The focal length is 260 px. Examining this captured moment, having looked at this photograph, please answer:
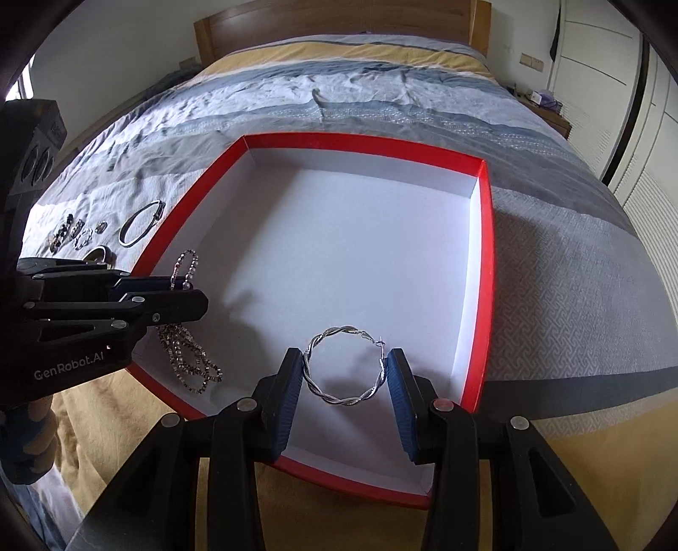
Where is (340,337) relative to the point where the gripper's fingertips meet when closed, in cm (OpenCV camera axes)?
(-0.4, -1.0, 0.9)

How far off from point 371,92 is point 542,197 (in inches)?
15.49

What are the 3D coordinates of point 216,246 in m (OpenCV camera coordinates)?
(-0.097, -0.032, 0.178)

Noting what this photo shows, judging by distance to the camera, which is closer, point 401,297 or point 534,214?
point 401,297

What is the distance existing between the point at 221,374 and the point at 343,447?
7.7cm

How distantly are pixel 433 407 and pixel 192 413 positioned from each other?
10.0 cm

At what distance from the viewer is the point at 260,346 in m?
0.138

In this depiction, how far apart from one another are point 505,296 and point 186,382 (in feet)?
0.657

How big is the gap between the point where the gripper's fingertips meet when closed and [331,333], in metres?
0.017

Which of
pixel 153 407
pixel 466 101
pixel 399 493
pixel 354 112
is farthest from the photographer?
pixel 466 101

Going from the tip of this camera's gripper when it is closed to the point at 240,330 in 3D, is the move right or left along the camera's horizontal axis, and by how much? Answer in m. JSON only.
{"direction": "left", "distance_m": 0.062}

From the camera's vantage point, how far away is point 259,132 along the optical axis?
302 mm

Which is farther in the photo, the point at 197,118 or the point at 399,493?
the point at 197,118

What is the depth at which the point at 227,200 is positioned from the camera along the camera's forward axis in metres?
0.201

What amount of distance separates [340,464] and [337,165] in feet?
0.673

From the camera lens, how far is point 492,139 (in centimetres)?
29.4

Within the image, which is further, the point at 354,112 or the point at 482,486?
the point at 354,112

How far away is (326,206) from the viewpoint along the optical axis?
0.190m

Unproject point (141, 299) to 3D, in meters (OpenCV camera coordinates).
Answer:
(-0.100, 0.005, 0.100)

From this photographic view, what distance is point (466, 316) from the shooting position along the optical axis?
0.132 meters

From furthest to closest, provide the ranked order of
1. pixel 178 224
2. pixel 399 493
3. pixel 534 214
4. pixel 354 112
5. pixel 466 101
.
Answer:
pixel 466 101, pixel 354 112, pixel 534 214, pixel 178 224, pixel 399 493

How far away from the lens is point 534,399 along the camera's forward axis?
10.6 cm

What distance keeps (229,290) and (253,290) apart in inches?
0.67

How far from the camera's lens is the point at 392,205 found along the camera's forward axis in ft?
0.612

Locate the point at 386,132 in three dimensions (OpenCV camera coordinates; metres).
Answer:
(0.050, -0.188, 0.273)

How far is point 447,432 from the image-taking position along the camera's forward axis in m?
0.061

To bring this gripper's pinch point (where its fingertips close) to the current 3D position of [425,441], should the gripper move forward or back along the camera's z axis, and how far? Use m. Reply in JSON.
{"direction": "back", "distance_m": 0.066}
